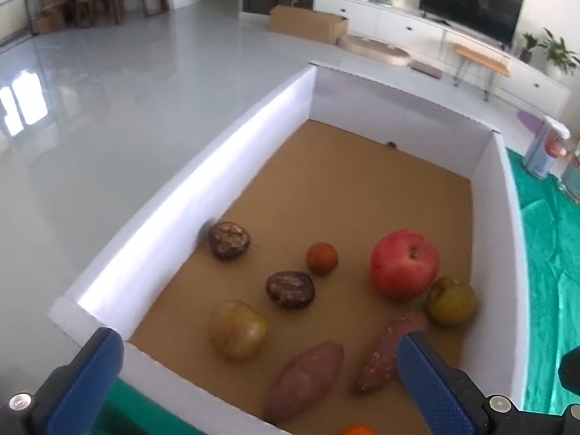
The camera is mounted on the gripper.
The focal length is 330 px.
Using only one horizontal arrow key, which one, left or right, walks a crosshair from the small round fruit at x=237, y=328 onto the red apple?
Right.

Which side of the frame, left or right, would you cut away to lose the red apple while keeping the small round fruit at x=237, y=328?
Right.

